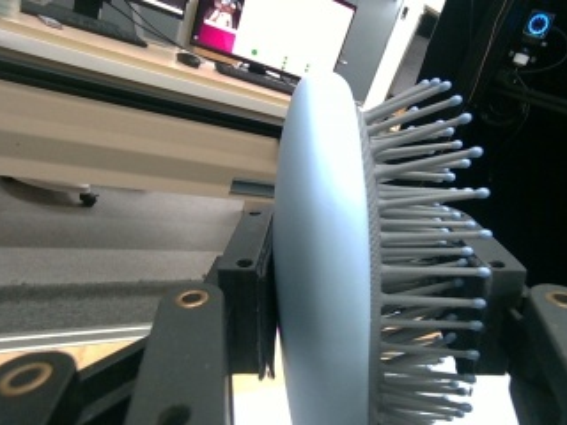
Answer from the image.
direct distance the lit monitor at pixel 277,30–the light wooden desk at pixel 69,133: 0.87 m
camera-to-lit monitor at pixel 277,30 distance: 1.56 m
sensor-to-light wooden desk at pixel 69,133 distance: 1.16 m
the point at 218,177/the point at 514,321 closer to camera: The point at 514,321
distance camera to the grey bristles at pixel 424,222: 0.09 m
